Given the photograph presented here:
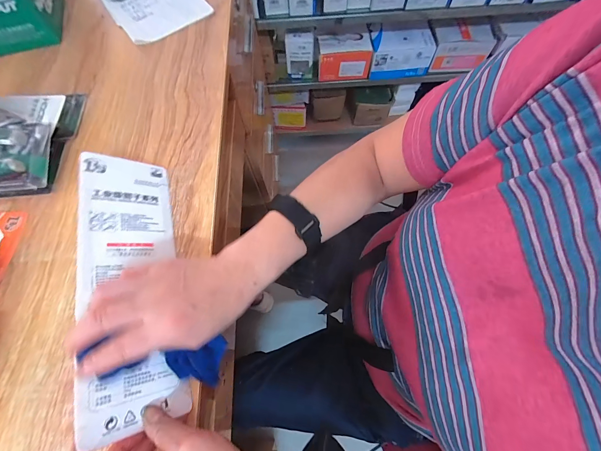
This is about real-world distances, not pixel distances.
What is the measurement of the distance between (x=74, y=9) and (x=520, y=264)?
0.710 m

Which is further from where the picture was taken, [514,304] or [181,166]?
[181,166]

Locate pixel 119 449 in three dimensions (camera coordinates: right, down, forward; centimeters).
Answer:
(-13.3, 16.5, 20.9)

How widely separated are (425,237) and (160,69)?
1.409 feet

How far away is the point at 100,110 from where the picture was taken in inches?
14.96

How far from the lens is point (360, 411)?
1.460 ft

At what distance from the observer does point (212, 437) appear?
20.8 cm

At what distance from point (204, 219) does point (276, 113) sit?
0.914m

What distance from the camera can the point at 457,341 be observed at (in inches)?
8.78

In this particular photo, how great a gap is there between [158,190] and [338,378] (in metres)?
0.390

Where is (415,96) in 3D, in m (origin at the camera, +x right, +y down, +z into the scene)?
(0.461, -0.519, 1.138)

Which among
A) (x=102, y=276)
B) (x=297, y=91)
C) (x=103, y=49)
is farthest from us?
(x=297, y=91)

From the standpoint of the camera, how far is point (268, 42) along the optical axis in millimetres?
867

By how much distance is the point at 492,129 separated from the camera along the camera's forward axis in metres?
0.199

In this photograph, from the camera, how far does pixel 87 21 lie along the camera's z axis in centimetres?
45.9

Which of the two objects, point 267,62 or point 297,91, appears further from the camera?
point 297,91

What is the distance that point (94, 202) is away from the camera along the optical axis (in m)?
0.274

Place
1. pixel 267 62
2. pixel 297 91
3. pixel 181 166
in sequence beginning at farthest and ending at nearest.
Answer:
pixel 297 91, pixel 267 62, pixel 181 166

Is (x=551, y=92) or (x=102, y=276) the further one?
(x=102, y=276)

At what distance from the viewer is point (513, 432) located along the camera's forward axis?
179mm

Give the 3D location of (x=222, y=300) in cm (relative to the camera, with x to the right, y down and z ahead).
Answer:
(-6.4, 6.1, 23.0)

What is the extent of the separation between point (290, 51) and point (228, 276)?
87.3 cm

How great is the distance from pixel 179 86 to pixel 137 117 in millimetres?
73
